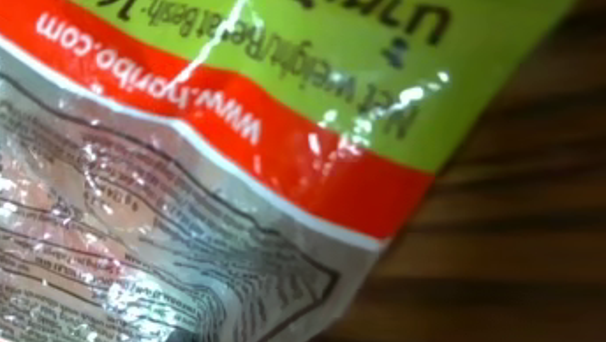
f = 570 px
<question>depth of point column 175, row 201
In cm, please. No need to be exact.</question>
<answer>10</answer>
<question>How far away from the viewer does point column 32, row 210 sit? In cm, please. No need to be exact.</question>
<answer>12</answer>
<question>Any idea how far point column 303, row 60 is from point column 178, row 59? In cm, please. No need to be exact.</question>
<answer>2</answer>
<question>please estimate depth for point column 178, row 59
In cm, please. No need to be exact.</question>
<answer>9</answer>
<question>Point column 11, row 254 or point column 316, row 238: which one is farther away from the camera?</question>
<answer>point column 11, row 254</answer>
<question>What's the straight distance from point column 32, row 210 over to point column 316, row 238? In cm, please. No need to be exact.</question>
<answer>6</answer>
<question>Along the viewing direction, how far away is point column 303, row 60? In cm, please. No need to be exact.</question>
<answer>9</answer>
